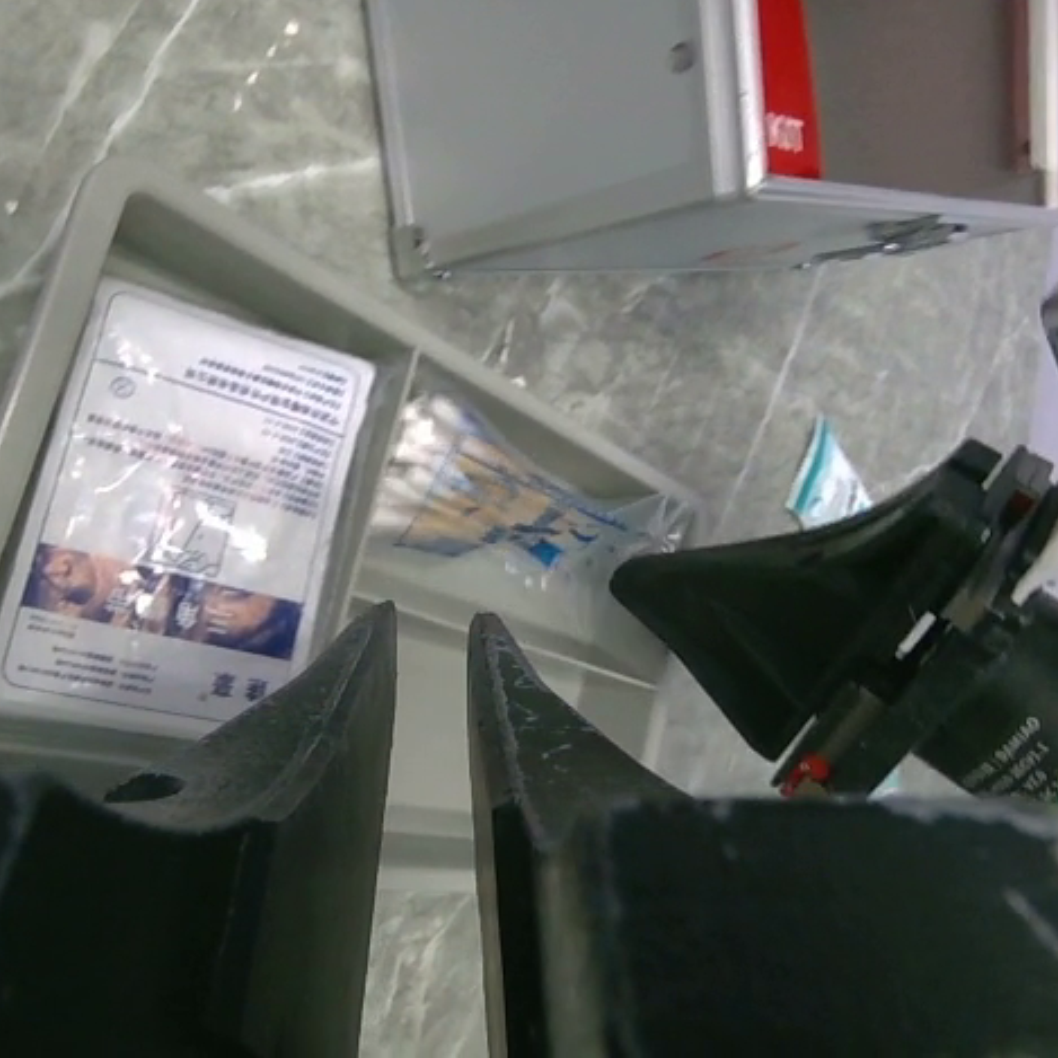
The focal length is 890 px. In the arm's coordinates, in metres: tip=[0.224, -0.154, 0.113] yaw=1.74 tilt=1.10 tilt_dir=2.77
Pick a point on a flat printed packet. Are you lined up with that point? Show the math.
Flat printed packet: pixel (177, 506)
Going straight down, the gripper lands at: (219, 595)
Offset right in the picture ≈ -0.009 m
Offset up in the picture ≈ 0.020 m
Picture right, in the arm's axes = (cos(yaw), sin(yaw)) = (cos(1.74), sin(1.74)) = (-0.168, 0.986)
Picture up, in the arm's axes = (-sin(yaw), cos(yaw)) = (-0.986, -0.168)
Move = offset right × picture right + offset up × picture up = -0.009 × (-0.168, 0.986) + 0.020 × (-0.986, -0.168) = (-0.018, -0.012) m
New position = tip + move = (0.224, -0.154) + (-0.018, -0.012) = (0.206, -0.166) m
Distance to move = √((-0.018)² + (-0.012)²) = 0.022 m
Lined up (within 0.02 m)? 0.022 ≥ 0.02, so no
